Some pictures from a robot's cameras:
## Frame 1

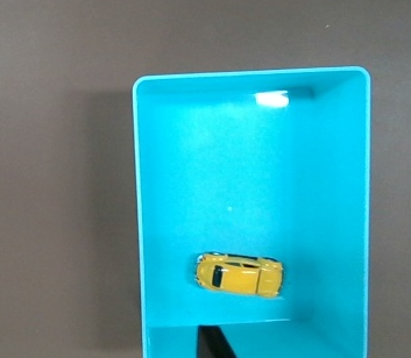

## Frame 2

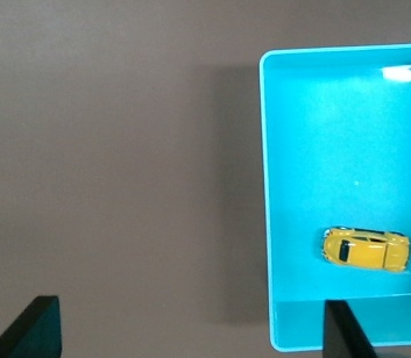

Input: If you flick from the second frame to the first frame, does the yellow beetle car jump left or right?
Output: left
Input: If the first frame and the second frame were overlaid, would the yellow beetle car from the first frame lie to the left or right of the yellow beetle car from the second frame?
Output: left
